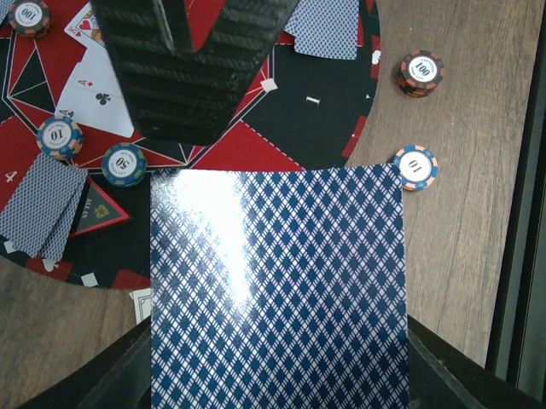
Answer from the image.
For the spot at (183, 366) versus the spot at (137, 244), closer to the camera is the spot at (183, 366).
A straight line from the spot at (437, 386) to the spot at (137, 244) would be 288 millimeters long.
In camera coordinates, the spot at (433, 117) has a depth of 315 millimeters.
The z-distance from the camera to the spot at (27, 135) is 328 millimeters.
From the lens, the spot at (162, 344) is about 73 millimeters away.
